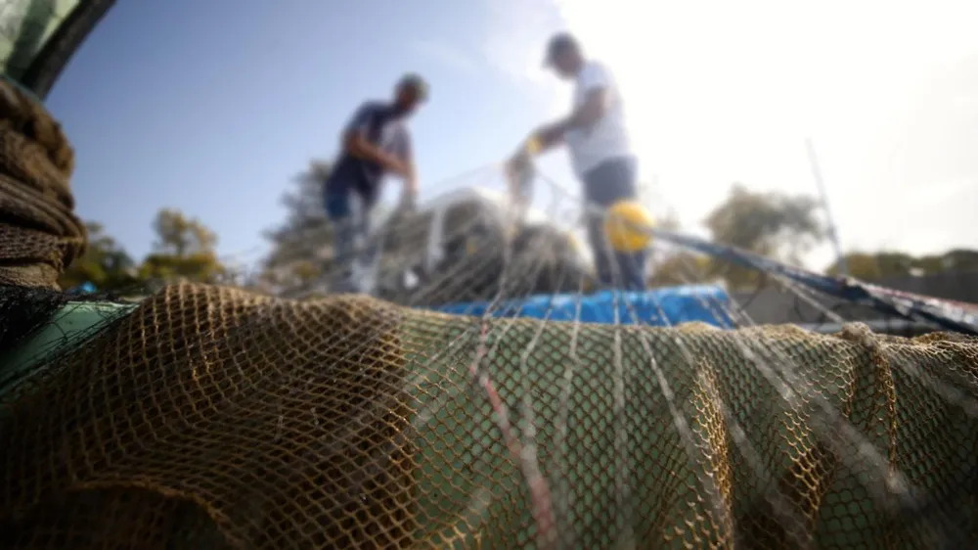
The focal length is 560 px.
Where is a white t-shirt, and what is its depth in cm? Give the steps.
Pixel: (603, 128)
Edges: (596, 166), (600, 63)
Span in pixels = sqrt((600 - 596)^2 + (166 - 63)^2) = 103 px
True span: about 58.7 cm
Distance from the camera = focal length * true span / span in pixels = 560 * 58.7 / 103 = 319.1 cm
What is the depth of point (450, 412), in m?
1.19
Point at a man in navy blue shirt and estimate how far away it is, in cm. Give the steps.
Pixel: (370, 166)
Edges: (336, 290), (407, 74)
Span in pixels = sqrt((407 - 336)^2 + (290 - 74)^2) = 227 px
True span: about 157.5 cm
Distance from the camera = focal length * true span / span in pixels = 560 * 157.5 / 227 = 388.5 cm
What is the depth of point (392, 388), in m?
1.20
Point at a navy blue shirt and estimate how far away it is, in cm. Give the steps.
Pixel: (377, 135)
Edges: (349, 191), (392, 105)
Span in pixels = sqrt((392 - 349)^2 + (191 - 105)^2) = 96 px
True span: about 67.7 cm
Distance from the camera = focal length * true span / span in pixels = 560 * 67.7 / 96 = 394.9 cm
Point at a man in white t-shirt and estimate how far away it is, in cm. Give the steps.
Pixel: (594, 153)
Edges: (568, 35), (625, 288)
Span in pixels = sqrt((625 - 568)^2 + (288 - 35)^2) = 259 px
True span: about 145.2 cm
Distance from the camera = focal length * true span / span in pixels = 560 * 145.2 / 259 = 313.9 cm
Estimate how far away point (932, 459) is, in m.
1.24
